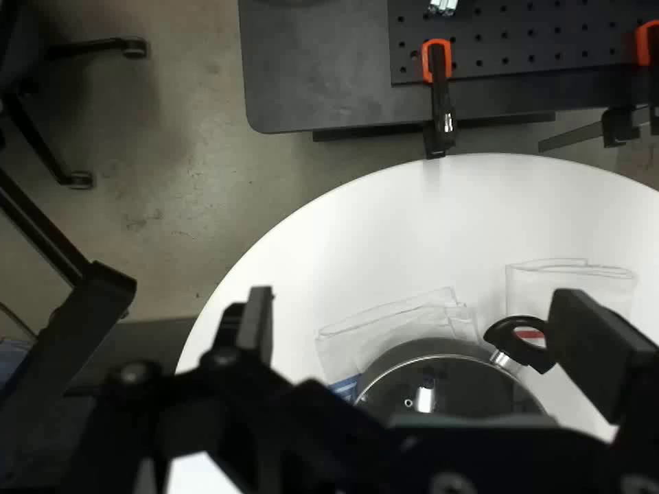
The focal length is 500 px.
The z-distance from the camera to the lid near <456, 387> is 594 mm.
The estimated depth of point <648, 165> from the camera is 1487 mm.
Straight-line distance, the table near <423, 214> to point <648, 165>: 1143 mm.
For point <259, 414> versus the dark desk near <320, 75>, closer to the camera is point <259, 414>.
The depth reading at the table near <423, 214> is 686 mm.
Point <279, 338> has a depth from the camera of 729 mm.
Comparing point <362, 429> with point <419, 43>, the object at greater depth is point <419, 43>.
